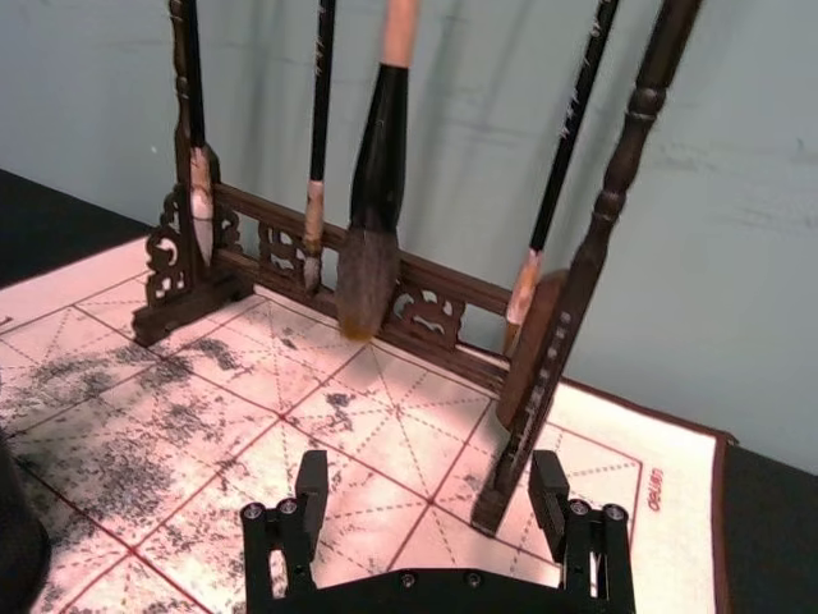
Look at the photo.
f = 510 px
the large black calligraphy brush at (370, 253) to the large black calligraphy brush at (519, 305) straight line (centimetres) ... 8
